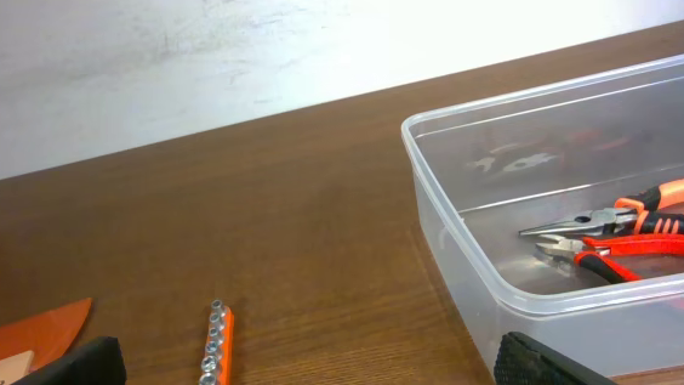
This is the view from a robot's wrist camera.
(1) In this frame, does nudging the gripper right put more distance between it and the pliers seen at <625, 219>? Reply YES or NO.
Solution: NO
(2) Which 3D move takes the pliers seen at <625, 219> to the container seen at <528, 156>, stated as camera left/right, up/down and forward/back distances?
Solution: left: 5.5 cm, then up: 5.1 cm, then forward: 3.2 cm
